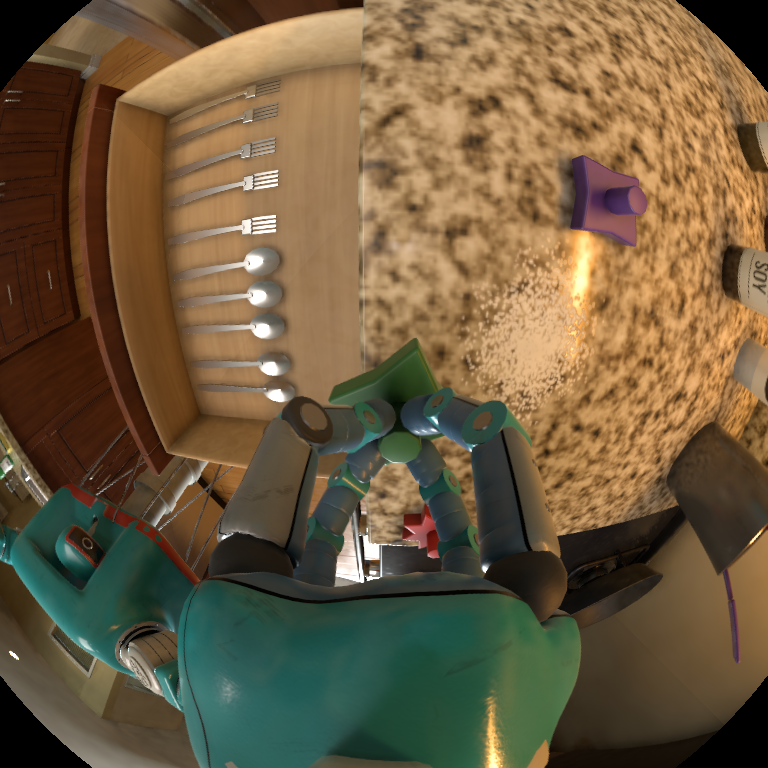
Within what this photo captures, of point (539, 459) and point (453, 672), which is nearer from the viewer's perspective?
point (453, 672)

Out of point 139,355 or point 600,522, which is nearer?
point 600,522

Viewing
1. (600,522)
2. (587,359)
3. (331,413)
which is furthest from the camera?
(600,522)

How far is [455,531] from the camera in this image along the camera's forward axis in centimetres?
10.0

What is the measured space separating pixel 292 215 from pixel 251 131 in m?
0.148

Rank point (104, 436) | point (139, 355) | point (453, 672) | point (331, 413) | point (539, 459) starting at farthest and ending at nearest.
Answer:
1. point (104, 436)
2. point (139, 355)
3. point (539, 459)
4. point (331, 413)
5. point (453, 672)

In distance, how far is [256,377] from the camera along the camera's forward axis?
42.4 cm

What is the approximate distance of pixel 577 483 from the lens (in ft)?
0.797

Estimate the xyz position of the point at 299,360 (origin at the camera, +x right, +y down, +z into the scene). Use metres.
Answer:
(-0.122, -0.034, 0.407)

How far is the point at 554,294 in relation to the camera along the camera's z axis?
6.41 inches

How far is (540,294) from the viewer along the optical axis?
164 millimetres

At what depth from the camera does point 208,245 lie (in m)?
0.329

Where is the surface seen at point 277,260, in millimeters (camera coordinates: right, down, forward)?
(-138, -160, 335)

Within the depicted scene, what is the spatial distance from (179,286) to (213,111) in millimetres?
279

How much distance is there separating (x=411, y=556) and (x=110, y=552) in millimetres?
514

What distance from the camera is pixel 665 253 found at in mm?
134

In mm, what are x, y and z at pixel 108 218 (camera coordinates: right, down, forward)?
(-349, -210, 204)

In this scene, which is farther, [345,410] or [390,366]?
[390,366]

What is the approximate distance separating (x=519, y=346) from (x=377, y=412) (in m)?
0.126

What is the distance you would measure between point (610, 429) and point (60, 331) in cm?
223.0

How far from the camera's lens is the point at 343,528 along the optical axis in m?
0.105

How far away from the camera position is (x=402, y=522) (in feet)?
0.905

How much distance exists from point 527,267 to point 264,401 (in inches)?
16.39
